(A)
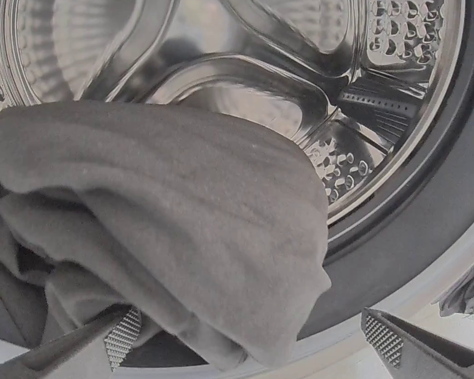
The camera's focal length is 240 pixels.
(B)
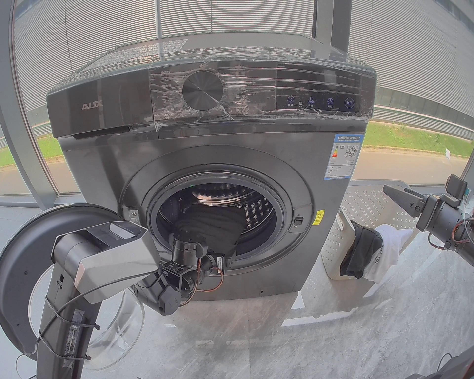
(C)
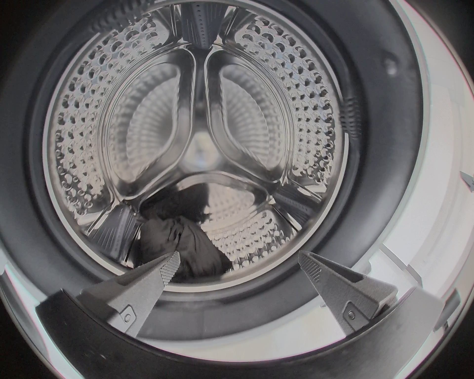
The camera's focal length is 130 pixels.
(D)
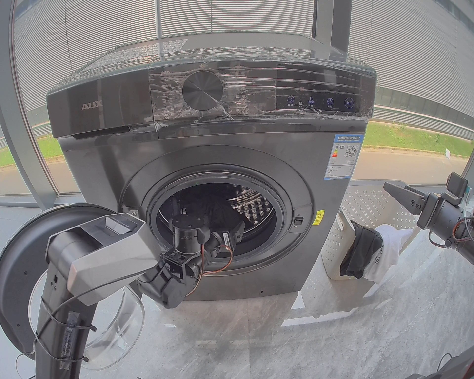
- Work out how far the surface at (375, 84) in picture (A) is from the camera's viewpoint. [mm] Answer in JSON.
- {"value_mm": 270}
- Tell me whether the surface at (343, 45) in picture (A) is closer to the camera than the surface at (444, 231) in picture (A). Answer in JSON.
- {"value": false}
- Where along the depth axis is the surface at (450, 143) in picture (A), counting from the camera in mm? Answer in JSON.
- {"value_mm": 119}
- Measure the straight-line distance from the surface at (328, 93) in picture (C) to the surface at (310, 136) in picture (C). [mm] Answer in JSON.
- {"value_mm": 101}
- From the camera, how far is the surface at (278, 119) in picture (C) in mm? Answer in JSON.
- {"value_mm": 278}
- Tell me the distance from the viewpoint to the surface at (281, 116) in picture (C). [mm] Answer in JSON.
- {"value_mm": 271}
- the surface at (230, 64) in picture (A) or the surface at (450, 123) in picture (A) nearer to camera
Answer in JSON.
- {"value": "surface at (450, 123) in picture (A)"}
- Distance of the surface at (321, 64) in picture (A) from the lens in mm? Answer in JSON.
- {"value_mm": 302}
